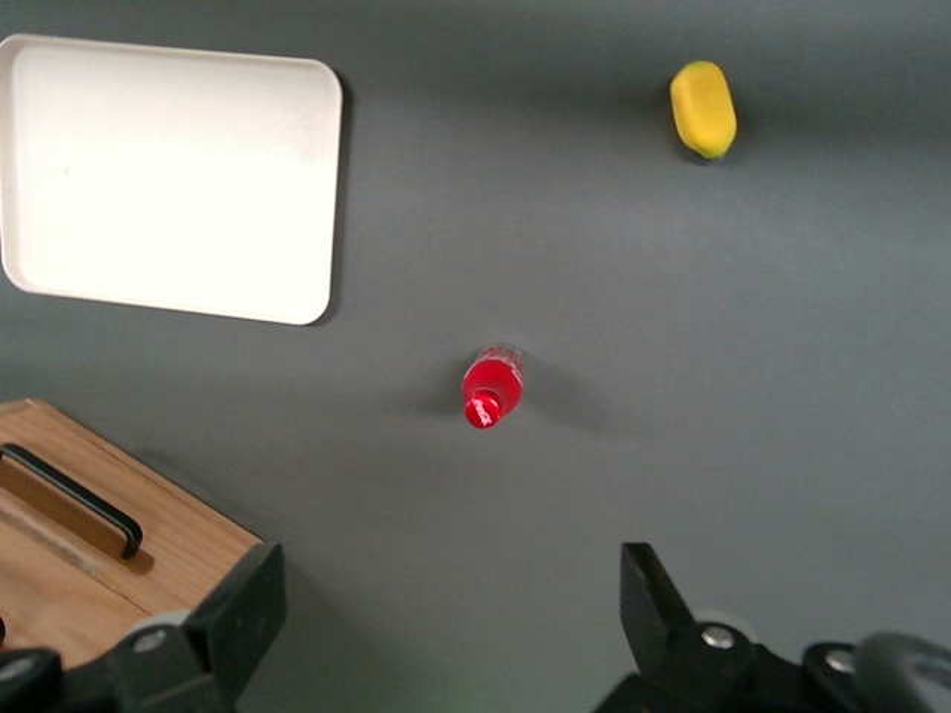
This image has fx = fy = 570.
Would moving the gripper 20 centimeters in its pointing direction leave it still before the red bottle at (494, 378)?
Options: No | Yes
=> Yes
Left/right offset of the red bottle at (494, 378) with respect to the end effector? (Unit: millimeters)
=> right: 18 millimeters
